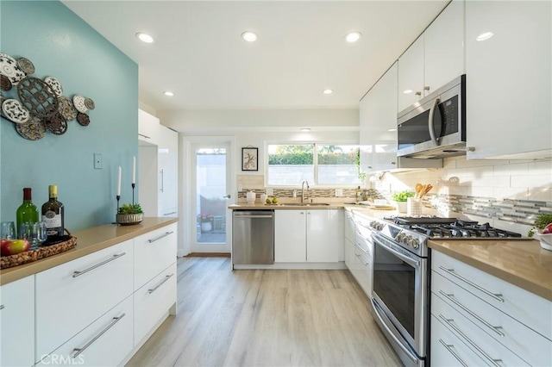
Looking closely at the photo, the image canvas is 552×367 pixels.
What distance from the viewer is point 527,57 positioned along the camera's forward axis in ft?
3.39

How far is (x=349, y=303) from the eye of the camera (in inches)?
95.4

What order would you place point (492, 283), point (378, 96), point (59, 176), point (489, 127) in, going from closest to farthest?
point (492, 283) → point (489, 127) → point (59, 176) → point (378, 96)

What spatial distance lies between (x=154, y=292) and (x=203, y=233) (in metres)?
2.46

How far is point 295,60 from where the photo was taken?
2.23 m

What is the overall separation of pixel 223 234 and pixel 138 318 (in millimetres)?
2628

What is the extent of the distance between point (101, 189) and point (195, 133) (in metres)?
2.36

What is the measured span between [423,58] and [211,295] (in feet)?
9.84

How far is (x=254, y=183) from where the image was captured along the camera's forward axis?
4.06 metres

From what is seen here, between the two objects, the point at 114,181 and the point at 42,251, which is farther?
the point at 114,181

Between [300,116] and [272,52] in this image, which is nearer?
[272,52]

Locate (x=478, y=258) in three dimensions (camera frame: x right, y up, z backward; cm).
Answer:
(87, -32, -101)

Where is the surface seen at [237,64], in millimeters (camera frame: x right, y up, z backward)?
(-375, 1166, -2287)

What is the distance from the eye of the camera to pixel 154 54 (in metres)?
2.14

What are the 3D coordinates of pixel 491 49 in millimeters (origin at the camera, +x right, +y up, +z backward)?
(1111, 693, -1210)

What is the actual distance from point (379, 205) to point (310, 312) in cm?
176

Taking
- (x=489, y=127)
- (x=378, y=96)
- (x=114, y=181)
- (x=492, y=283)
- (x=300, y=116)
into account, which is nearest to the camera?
(x=492, y=283)

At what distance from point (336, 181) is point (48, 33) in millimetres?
3691

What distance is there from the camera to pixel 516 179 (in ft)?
4.79

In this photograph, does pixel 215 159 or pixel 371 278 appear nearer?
pixel 371 278

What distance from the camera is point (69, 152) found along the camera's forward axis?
63.1 inches

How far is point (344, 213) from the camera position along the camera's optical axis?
341 cm

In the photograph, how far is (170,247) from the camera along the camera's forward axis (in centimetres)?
207
